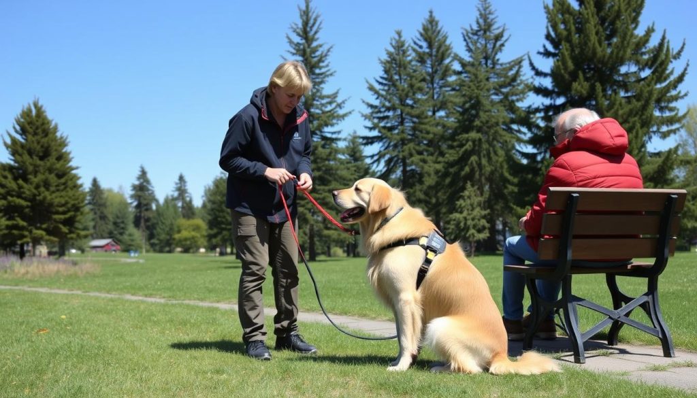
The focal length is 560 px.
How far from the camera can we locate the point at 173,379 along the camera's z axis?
159 inches

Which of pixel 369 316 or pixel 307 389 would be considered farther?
pixel 369 316

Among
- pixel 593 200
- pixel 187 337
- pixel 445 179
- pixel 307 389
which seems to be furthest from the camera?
pixel 445 179

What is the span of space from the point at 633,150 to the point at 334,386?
27697 millimetres

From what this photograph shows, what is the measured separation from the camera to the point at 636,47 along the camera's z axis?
102 feet

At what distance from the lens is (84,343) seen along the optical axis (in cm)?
561

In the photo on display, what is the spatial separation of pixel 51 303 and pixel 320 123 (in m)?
30.2

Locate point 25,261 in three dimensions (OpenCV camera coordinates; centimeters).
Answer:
(-1259, 244, 2172)

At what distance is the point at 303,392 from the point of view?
12.1ft

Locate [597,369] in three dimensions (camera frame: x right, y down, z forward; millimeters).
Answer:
(1935, 1325, 4320)

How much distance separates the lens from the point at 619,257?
190 inches

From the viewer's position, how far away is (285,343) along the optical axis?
18.0ft

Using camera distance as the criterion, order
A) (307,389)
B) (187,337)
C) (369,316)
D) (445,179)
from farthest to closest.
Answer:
(445,179), (369,316), (187,337), (307,389)

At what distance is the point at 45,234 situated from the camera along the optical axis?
2844 cm

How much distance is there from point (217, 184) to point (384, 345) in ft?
228

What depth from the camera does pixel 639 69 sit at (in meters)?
31.2

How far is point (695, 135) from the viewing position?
46.4 meters

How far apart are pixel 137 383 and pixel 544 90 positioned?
1256 inches

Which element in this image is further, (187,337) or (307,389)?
(187,337)

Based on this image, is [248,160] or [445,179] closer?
[248,160]

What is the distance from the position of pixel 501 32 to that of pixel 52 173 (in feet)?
109

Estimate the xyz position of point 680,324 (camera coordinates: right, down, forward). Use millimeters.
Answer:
(3660, 1382, 6145)

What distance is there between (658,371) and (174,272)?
76.0 feet
